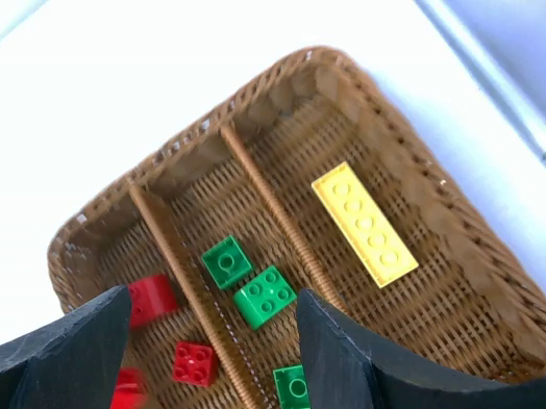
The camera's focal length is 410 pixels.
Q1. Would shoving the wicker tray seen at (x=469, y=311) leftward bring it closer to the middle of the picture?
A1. yes

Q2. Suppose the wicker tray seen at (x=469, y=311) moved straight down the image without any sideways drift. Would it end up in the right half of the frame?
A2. yes

